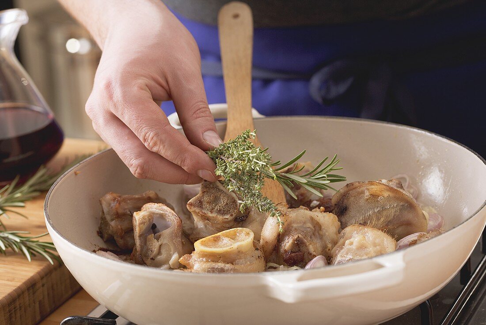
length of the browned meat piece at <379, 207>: 2.8 inches
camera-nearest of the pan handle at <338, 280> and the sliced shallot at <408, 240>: the pan handle
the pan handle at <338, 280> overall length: 3.2 inches
